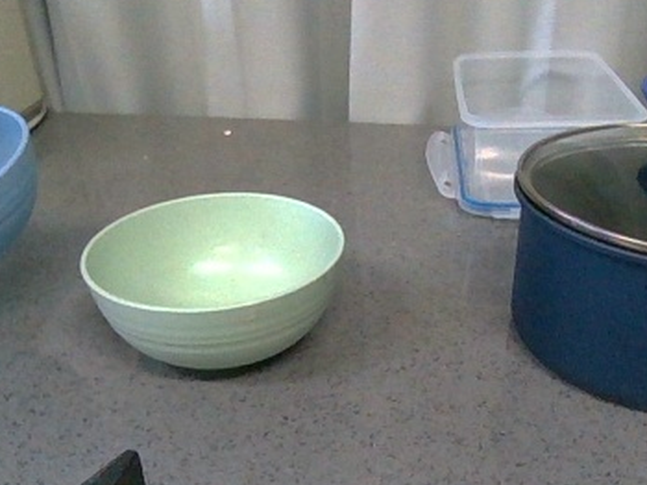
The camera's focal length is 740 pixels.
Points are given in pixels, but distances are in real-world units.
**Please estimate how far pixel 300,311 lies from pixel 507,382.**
Close to 4 in.

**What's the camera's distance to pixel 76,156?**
I'd estimate 27 in.

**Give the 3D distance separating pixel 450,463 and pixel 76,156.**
Looks like 20 in.

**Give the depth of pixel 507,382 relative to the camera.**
About 14 in from the camera.

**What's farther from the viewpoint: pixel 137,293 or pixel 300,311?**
Pixel 137,293 is deeper.

